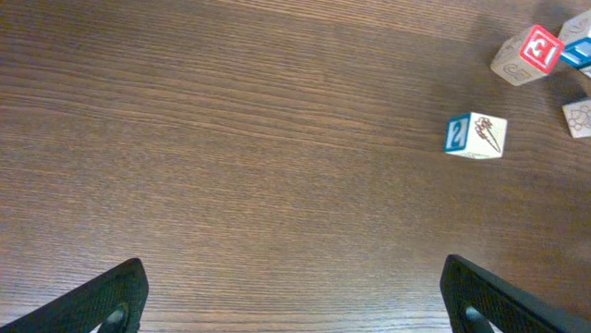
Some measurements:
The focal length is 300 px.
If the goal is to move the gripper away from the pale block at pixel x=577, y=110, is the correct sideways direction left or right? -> left
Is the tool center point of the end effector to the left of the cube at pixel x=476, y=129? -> yes
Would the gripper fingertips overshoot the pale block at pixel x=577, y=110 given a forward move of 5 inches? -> no
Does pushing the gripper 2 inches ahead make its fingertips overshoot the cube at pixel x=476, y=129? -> no
